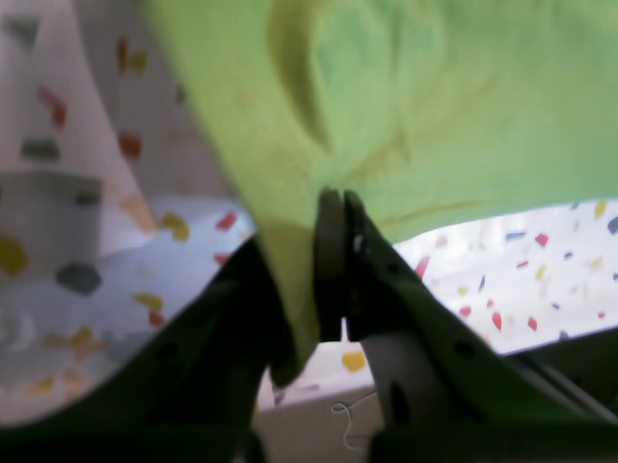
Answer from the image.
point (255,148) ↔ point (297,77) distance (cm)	2.9
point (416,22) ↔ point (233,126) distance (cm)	8.0
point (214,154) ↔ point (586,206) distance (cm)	22.7
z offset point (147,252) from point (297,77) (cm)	2.0
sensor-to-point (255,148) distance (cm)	12.9
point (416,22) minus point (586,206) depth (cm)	-8.3
